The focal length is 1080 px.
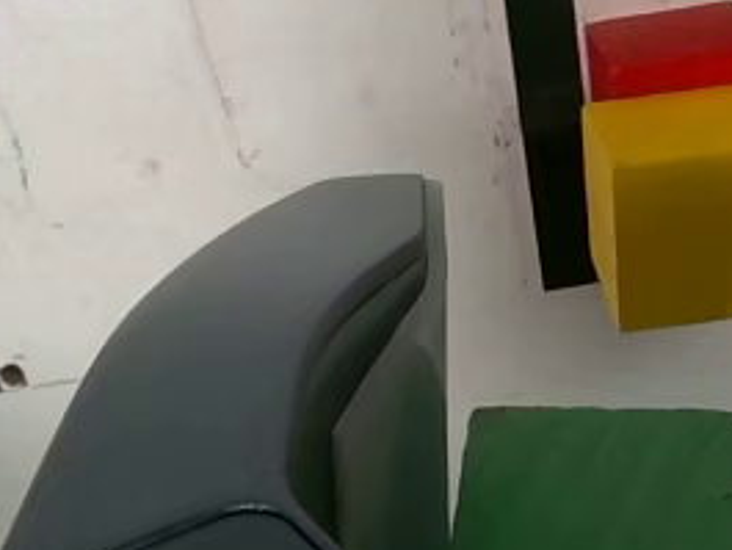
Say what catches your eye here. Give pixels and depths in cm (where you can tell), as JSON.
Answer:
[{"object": "green cube", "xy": [609, 507]}, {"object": "red cube", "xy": [680, 51], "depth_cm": 25.4}, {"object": "yellow cube", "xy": [691, 203], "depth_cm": 22.6}]

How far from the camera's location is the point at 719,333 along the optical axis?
326mm

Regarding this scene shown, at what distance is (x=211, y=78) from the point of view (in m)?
0.29

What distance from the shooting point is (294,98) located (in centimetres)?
29.7

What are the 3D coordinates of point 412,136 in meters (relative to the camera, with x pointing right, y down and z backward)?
(0.013, -0.038, -0.301)

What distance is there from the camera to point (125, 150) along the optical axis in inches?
12.00

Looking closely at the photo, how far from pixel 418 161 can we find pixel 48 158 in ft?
0.34

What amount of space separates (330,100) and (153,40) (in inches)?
1.94

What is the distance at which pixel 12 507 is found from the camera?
14.26 inches

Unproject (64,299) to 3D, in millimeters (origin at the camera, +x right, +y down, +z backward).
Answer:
(-90, 8, -327)

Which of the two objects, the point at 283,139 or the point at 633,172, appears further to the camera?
the point at 283,139

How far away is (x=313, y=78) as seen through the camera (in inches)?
11.59

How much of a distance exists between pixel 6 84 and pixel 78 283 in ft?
0.20

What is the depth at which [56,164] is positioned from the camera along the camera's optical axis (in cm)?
30.7

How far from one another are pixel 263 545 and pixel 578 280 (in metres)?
0.26

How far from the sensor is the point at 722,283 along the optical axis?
23.4cm
